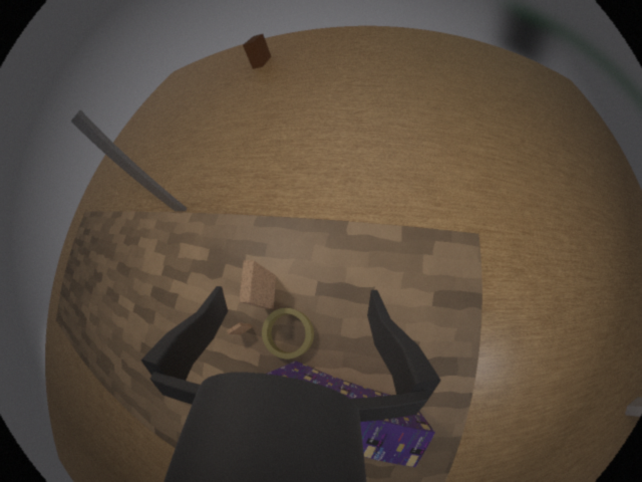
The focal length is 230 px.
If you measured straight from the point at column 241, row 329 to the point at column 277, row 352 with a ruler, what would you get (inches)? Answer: 3.4 inches
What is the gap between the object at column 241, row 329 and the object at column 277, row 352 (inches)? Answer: 1.3 inches
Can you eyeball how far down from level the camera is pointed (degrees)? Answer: 66 deg
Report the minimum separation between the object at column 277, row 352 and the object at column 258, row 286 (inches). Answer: 0.4 inches
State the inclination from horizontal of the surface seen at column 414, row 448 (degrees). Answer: 0 deg
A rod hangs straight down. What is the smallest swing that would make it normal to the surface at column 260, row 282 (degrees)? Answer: 90 deg
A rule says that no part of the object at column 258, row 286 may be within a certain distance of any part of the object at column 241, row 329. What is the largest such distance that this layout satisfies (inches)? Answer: 1.8 inches
